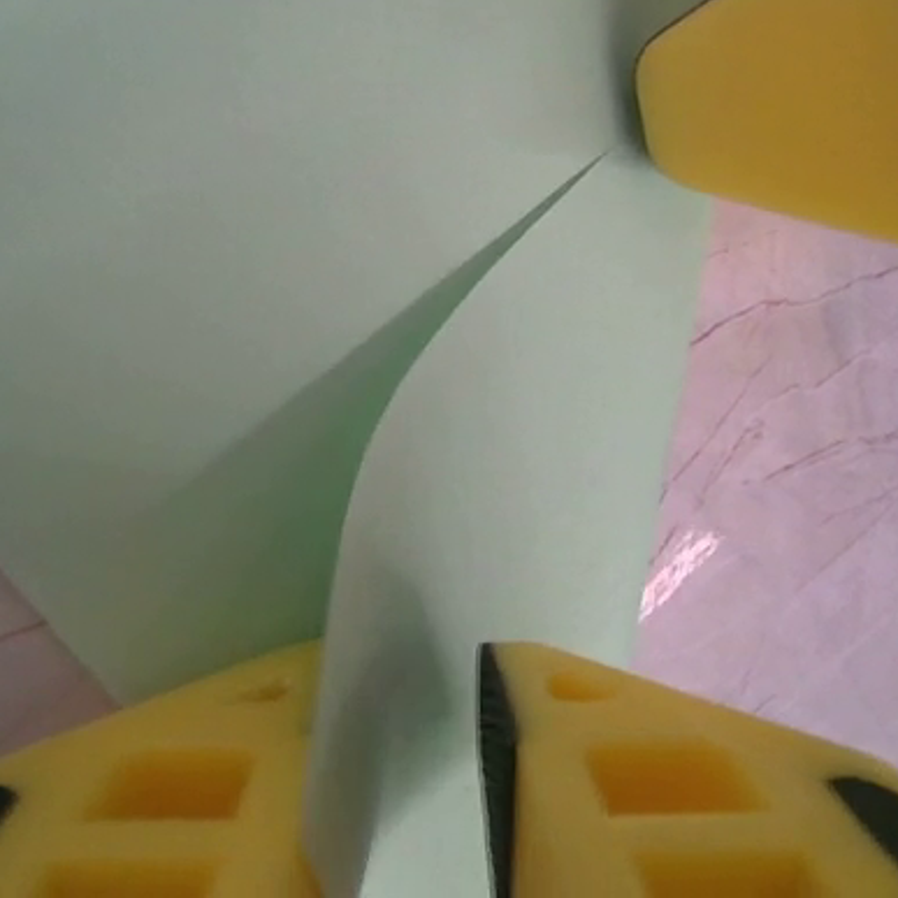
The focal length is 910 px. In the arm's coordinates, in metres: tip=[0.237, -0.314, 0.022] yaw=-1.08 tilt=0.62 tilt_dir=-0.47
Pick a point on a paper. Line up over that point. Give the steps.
Paper: pixel (507, 486)
Where the gripper would land: (408, 682)
Offset right in the picture: about 0.013 m
Offset up in the picture: about 0.019 m
Picture right, in the arm's axes = (cos(yaw), sin(yaw)) = (cos(-1.08), sin(-1.08)) = (0.471, -0.882)
Picture up, in the arm's axes = (-sin(yaw), cos(yaw)) = (0.882, 0.471)
Move = offset right * picture right + offset up * picture up = 0.013 * (0.471, -0.882) + 0.019 * (0.882, 0.471) = (0.023, -0.003) m
New position = tip + move = (0.237, -0.314) + (0.023, -0.003) = (0.260, -0.317) m
Distance to move = sqrt(0.023^2 + (-0.003)^2) = 0.023 m
Lined up to begin with (within 0.02 m)? 0.023 >= 0.02, so no
